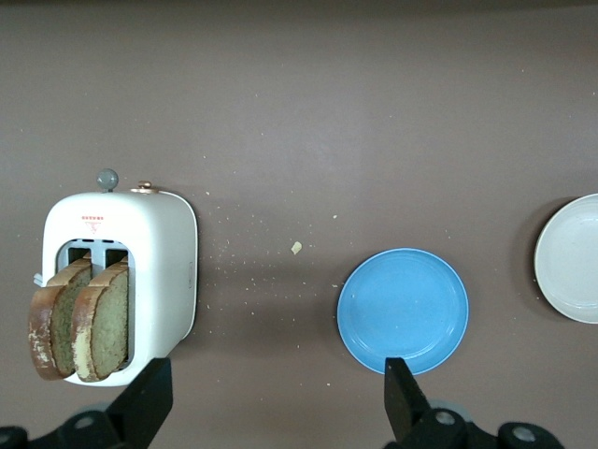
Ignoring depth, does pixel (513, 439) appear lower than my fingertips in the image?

Yes.

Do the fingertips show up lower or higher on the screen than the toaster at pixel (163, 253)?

Lower.

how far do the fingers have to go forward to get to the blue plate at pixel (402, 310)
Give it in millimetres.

386 millimetres.

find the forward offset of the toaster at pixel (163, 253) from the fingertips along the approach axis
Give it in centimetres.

25.6 centimetres.

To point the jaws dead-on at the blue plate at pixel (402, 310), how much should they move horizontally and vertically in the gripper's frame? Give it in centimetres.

16.4 centimetres right; 9.7 centimetres down.

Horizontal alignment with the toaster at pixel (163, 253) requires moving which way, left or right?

Left.

